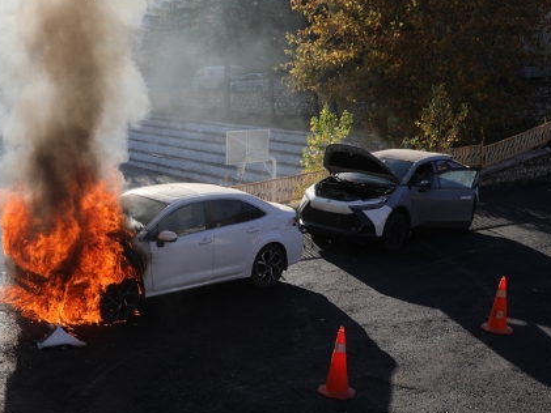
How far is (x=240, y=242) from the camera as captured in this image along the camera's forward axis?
34.3 feet

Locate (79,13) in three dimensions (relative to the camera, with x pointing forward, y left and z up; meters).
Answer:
(10.45, 2.70, 2.66)

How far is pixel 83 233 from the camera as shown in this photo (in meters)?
9.19

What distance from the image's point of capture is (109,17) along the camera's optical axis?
10757mm

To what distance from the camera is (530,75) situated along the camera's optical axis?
122ft

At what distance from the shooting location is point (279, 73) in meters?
41.3

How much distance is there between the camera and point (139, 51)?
136 ft

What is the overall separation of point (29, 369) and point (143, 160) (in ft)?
91.6

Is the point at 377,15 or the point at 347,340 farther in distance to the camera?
the point at 377,15

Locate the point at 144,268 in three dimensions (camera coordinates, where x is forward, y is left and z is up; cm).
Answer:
(930, 160, -76)

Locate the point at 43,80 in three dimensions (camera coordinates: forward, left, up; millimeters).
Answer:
(10196, 3125, 1707)

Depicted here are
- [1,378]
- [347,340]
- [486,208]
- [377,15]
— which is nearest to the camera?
[1,378]

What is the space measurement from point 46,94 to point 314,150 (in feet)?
34.5

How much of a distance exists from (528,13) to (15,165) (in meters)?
18.5

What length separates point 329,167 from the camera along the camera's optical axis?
564 inches

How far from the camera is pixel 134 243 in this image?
934 centimetres

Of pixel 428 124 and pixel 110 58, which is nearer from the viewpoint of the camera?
pixel 110 58

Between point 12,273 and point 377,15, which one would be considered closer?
point 12,273

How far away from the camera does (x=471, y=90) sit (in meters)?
23.6

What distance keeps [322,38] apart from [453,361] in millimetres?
17162

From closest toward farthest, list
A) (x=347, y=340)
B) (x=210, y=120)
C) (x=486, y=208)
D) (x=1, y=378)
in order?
(x=1, y=378), (x=347, y=340), (x=486, y=208), (x=210, y=120)

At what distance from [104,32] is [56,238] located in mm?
3216

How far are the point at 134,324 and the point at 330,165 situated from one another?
619cm
